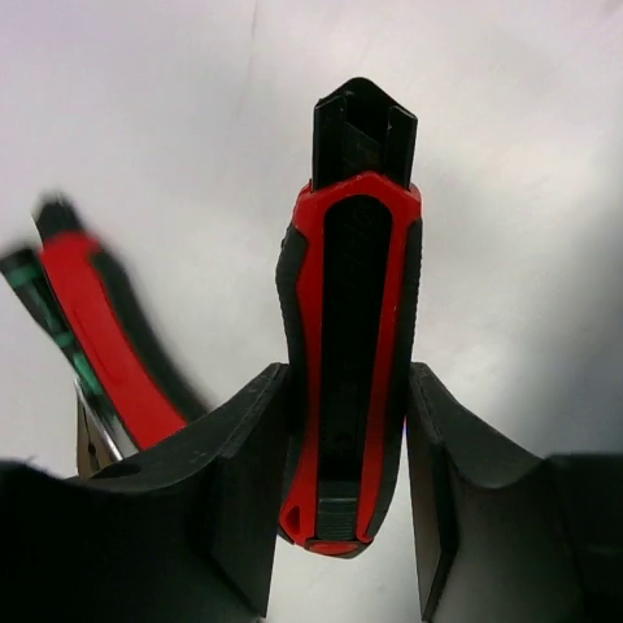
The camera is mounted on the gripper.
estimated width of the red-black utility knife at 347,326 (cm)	3.2
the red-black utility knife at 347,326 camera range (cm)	12.0
